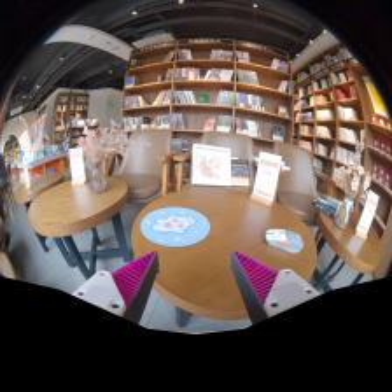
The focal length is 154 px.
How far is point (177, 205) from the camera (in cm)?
56.3
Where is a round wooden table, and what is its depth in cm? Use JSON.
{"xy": [210, 263], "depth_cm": 31.7}
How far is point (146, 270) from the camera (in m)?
0.111
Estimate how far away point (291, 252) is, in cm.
34.0
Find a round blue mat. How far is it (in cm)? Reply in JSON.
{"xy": [175, 224], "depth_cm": 44.7}
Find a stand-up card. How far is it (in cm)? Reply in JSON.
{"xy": [77, 167], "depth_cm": 66.1}
